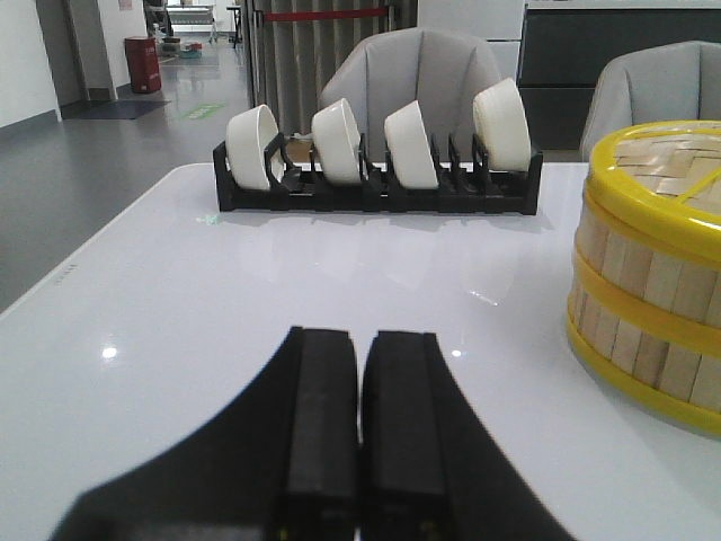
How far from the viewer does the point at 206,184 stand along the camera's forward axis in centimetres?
80.8

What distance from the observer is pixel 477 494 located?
71 millimetres

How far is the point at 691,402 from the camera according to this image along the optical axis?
35.0 cm

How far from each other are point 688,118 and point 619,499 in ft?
2.965

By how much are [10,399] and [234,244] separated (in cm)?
27.8

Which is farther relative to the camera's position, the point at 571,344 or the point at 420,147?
the point at 420,147

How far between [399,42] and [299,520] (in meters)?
1.513

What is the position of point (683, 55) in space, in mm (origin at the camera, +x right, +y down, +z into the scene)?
(586, -345, 1014)

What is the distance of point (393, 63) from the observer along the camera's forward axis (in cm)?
147.4

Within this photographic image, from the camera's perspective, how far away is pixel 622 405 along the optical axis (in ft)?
1.230

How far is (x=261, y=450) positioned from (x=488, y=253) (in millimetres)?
542

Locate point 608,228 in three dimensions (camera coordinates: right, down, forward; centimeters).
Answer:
(16.2, -1.1, 36.4)

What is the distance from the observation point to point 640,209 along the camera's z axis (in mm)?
335

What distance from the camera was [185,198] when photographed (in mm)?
755

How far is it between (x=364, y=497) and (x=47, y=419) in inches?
14.39

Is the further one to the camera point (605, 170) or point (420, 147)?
point (420, 147)

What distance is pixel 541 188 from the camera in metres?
0.781

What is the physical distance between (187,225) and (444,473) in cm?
63.7

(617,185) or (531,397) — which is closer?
(617,185)

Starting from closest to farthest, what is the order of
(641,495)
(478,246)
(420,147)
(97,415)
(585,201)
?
(641,495) → (97,415) → (585,201) → (478,246) → (420,147)

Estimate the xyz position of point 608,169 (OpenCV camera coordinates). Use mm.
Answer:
(166, -51, 374)

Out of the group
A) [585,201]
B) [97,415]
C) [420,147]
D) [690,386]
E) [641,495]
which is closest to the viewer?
[641,495]

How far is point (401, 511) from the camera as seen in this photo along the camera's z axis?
72mm
